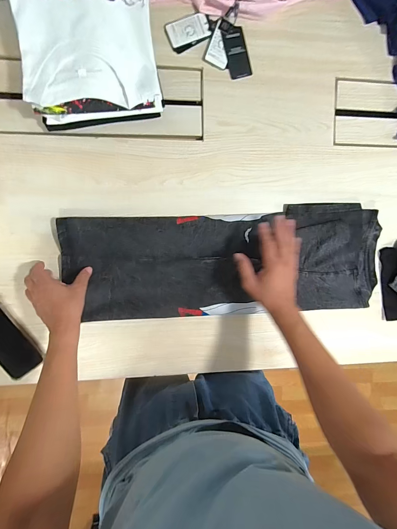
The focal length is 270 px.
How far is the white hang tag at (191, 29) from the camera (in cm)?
57.5
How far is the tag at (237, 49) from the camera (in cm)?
59.0
